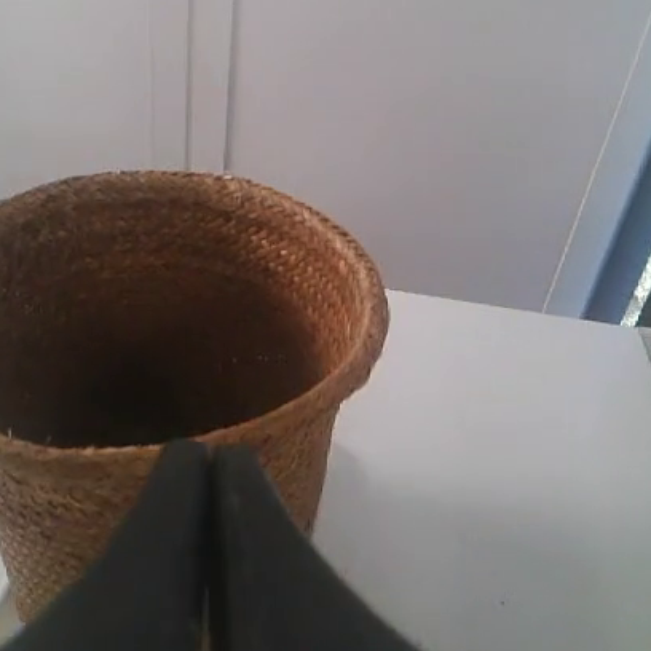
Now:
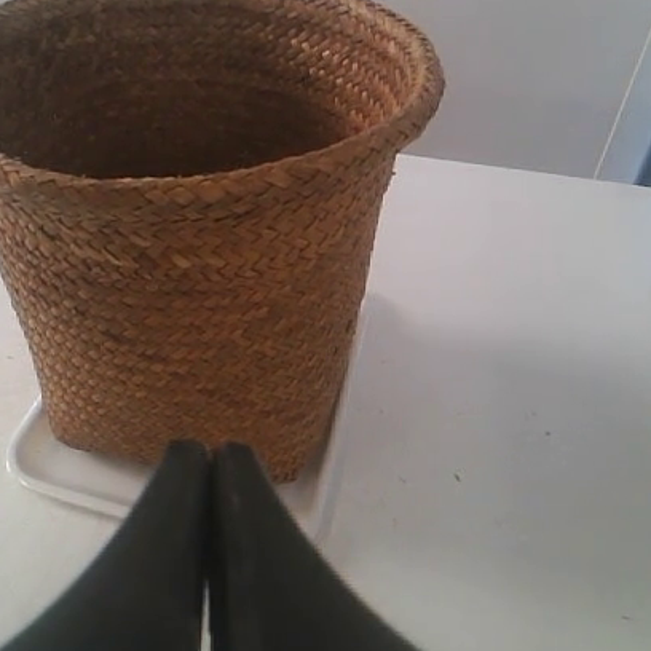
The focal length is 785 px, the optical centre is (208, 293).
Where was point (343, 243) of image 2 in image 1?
[298, 470]
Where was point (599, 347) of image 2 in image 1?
[553, 506]
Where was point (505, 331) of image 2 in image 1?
[464, 488]
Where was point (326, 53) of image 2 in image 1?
[284, 252]
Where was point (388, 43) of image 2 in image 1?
[339, 261]
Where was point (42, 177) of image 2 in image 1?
[8, 449]
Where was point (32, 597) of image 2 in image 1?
out of view
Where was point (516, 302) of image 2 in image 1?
[474, 456]
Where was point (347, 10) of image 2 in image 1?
[301, 220]
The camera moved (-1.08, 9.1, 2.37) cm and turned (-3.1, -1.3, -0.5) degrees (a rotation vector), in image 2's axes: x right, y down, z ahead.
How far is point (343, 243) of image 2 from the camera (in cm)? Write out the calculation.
In image 1: (298, 470)
Lens distortion: small
Without the rotation = (298, 470) rotated by (3.1, 1.3, 0.5) degrees = (314, 427)
Disparity in y = 427 − 243 = 184 px
Pixels from centre = 427 − 293 = 134 px
Depth = (focal length × move down − pixels from centre × move ahead) / disparity = (785 × 9.1 − 134 × 2.37) / 184 = (7143.5 − 317.58) / 184 = 6825.92 / 184 = 37.1 cm
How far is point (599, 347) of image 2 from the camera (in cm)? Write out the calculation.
In image 1: (553, 506)
Lens distortion: small
Without the rotation = (553, 506) rotated by (3.1, 1.3, 0.5) degrees = (568, 466)
Disparity in y = 466 − 347 = 119 px
Pixels from centre = 466 − 293 = 173 px
Depth = (focal length × move down − pixels from centre × move ahead) / disparity = (785 × 9.1 − 173 × 2.37) / 119 = (7143.5 − 410.01) / 119 = 6733.49 / 119 = 56.6 cm
